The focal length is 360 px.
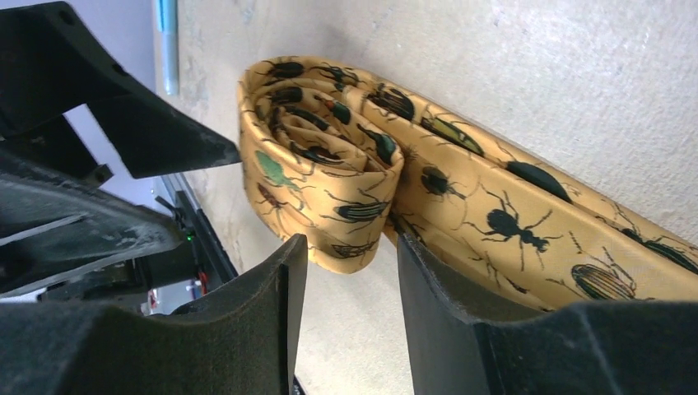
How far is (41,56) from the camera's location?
0.181 meters

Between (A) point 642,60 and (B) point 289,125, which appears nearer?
(A) point 642,60

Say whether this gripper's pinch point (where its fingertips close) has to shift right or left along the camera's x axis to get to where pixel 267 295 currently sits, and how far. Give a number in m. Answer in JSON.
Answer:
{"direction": "left", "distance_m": 0.019}

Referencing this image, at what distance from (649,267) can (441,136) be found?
76mm

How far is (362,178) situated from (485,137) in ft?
0.151

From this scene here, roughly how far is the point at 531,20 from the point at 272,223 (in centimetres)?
12.4

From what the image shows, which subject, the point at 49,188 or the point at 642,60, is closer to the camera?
the point at 642,60

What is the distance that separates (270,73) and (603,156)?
0.428ft

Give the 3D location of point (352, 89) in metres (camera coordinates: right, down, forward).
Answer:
(-0.001, -0.052, 0.161)

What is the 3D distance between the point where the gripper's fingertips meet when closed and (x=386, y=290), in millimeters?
53

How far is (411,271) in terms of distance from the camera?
113mm

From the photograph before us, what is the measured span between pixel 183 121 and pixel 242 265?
201mm

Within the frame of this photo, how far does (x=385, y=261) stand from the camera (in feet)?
0.609

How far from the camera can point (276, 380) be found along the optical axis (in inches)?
3.65

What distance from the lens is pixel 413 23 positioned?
14.6cm

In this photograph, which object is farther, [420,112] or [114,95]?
[114,95]

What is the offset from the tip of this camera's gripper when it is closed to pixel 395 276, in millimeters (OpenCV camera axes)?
(22, 22, 32)

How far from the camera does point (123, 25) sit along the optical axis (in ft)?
1.640

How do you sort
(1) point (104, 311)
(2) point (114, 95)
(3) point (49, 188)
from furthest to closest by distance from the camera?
1. (2) point (114, 95)
2. (3) point (49, 188)
3. (1) point (104, 311)

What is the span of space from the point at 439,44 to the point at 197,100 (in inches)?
13.21

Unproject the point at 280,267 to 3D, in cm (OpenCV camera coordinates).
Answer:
(-2.2, 1.8, 10.2)

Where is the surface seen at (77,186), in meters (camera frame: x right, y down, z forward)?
(-0.107, -0.007, 0.136)

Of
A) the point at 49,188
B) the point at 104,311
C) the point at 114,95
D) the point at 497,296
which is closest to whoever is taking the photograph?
the point at 104,311

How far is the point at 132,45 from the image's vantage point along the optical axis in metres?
0.520

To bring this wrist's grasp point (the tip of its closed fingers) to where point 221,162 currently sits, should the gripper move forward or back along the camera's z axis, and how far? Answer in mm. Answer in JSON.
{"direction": "forward", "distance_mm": 63}

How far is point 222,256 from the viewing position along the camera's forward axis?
0.406 metres

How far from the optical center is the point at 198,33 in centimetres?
35.5
